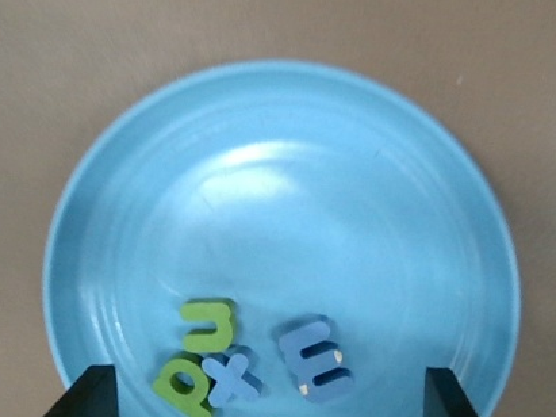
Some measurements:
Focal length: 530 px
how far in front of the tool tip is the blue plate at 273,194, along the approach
71 millimeters.
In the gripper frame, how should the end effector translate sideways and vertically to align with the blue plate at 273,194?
Left 3 millimeters; up 58 millimeters.
